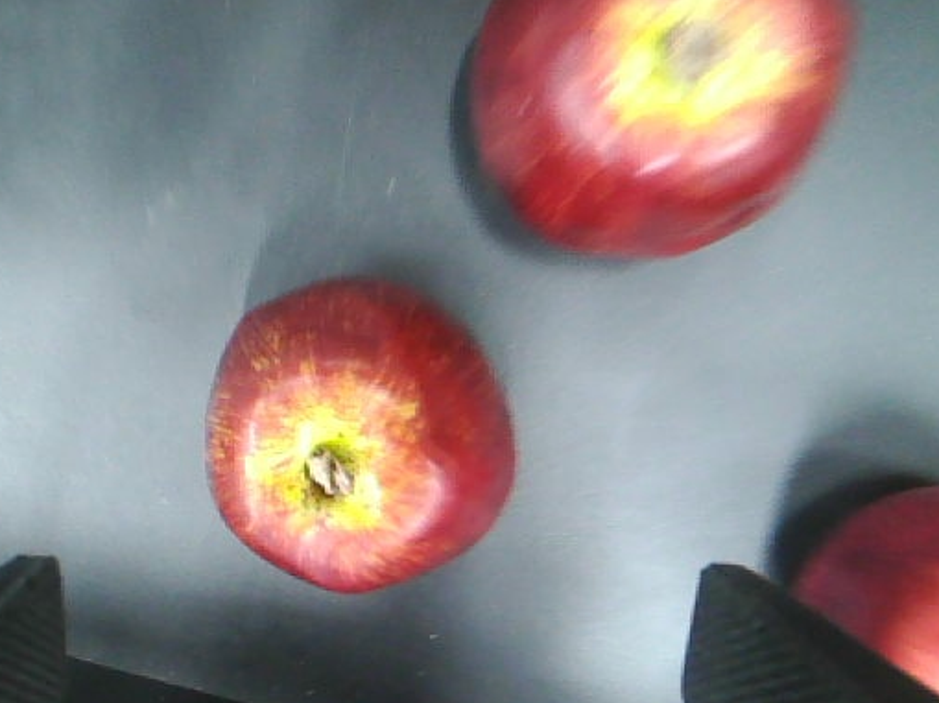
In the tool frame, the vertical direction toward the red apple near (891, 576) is down.
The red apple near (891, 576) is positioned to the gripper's right.
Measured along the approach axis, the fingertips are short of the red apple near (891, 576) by 0.080 meters.
